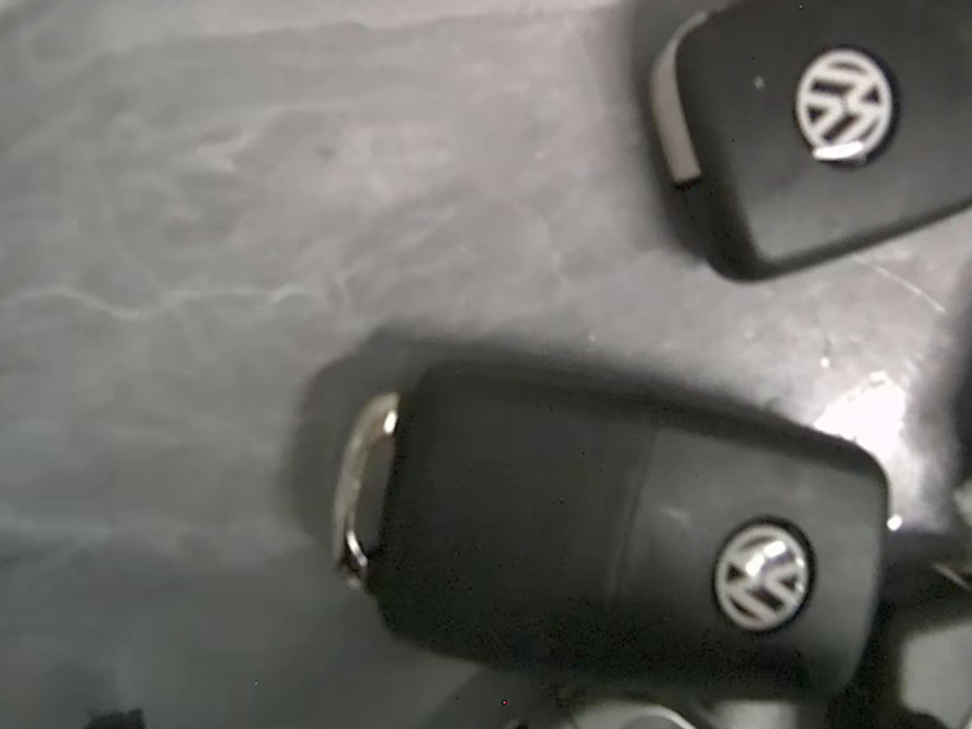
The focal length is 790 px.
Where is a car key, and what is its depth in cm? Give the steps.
Location: (642, 539)
Edge pixels: (338, 489), (875, 582)
Size in pixels = sqrt((875 - 338)^2 + (582 - 489)^2) = 545 px
Actual size: about 6.8 cm
Depth = focal length * actual size / size in pixels = 790 * 6.8 / 545 = 9.9 cm
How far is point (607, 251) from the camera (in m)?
0.109
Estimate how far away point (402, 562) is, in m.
0.091
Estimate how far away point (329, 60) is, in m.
0.101
